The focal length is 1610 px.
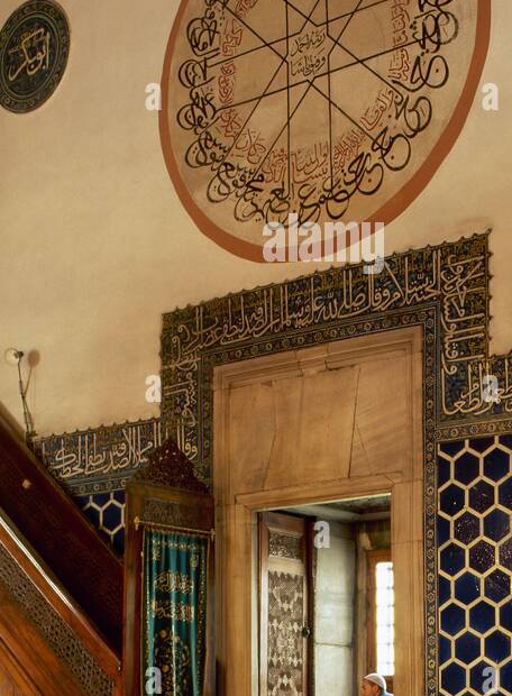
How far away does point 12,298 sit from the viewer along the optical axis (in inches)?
344

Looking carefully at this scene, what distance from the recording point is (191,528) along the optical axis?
23.9ft

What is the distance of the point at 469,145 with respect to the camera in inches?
266

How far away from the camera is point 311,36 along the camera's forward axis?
7503 millimetres

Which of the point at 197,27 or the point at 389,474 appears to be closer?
the point at 389,474

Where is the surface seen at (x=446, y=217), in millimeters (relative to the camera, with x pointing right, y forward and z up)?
(808, 6786, 556)

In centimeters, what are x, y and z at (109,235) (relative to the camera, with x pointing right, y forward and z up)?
(-75, 825, 58)

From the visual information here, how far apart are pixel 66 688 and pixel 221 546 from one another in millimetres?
950

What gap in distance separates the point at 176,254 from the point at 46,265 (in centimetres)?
99

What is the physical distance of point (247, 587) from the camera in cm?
734

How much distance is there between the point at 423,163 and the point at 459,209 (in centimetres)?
31

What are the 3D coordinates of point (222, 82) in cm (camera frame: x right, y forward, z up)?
(-16, 784, 130)

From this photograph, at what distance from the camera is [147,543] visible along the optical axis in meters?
7.05

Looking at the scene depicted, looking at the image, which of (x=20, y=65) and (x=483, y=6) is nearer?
(x=483, y=6)

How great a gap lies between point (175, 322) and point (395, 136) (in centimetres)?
149

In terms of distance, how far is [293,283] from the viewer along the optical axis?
731cm

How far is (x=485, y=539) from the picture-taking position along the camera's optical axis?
6378 mm

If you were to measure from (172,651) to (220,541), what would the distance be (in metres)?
0.63

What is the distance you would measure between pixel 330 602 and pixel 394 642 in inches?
52.6

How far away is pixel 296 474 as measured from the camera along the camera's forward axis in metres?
7.19

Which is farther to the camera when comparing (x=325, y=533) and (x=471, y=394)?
(x=325, y=533)
